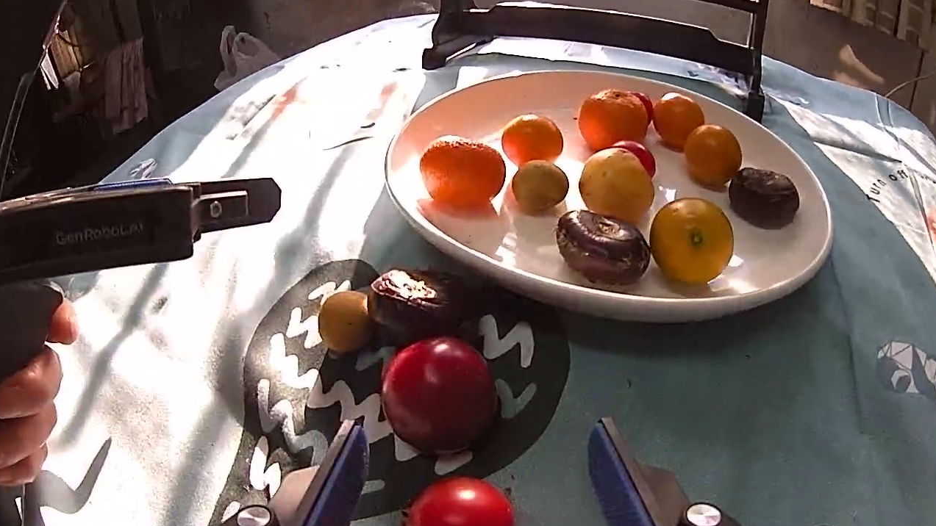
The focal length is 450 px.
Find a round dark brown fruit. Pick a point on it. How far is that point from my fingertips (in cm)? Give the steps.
Where the fingertips would meet: pixel (484, 439), depth ~ 12.9 cm
Round dark brown fruit: pixel (598, 247), depth ~ 17.7 cm
Ahead = object depth - fingertip depth = 17.7 - 12.9 = 4.8 cm
Right of the fingertips ~ 4.6 cm
Down from the fingertips ~ -6.4 cm
Straight-line distance = sqrt(ahead**2 + right**2 + down**2) = sqrt(4.8**2 + 4.6**2 + (-6.4)**2) = 9.2 cm
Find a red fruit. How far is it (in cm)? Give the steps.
Location: (440, 400)
Opposite edges: (424, 340), (452, 451)
Size in pixels = sqrt((452 - 424)**2 + (451 - 340)**2) = 114 px
Real size ~ 3.8 cm
Depth = focal length * real size / size in pixels = 450 * 3.8 / 114 = 15.0 cm
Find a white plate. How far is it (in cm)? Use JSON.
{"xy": [505, 244], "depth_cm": 21.6}
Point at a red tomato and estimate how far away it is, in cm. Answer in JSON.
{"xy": [459, 522], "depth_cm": 11.5}
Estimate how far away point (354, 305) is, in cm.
18.0
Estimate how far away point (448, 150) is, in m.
0.21
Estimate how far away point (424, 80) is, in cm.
38.9
